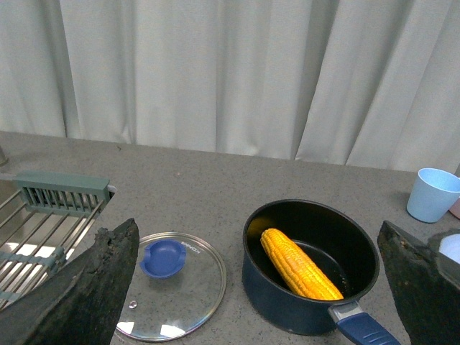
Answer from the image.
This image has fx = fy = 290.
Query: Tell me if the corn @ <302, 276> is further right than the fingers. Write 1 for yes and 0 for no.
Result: 1
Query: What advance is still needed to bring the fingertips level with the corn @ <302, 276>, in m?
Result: Approx. 0.161m
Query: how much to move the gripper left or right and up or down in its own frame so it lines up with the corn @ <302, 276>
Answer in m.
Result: Right by 0.079m and down by 0.210m
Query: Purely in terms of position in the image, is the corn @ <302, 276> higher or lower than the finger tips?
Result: Lower
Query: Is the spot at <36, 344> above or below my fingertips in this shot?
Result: Below
